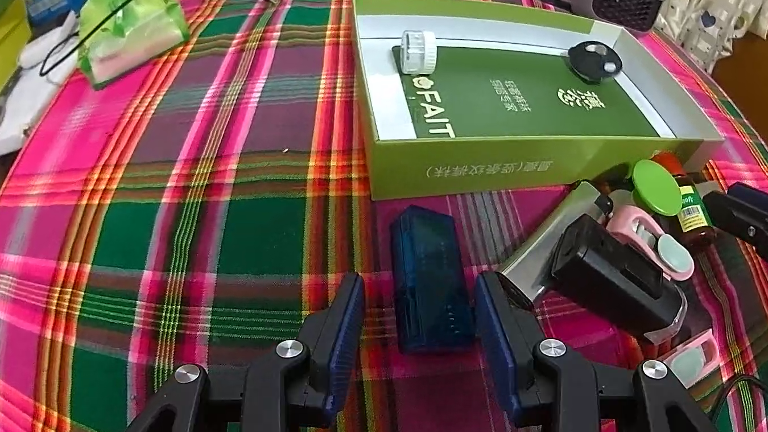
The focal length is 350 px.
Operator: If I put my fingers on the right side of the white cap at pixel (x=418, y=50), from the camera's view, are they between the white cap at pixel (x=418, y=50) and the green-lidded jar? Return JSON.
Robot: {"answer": "yes"}
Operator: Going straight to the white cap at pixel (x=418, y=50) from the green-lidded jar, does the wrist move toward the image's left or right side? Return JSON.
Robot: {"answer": "left"}
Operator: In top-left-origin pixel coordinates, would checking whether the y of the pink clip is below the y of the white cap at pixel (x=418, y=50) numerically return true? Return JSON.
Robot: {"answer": "no"}
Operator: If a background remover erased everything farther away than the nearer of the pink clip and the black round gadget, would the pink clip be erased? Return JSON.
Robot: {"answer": "no"}
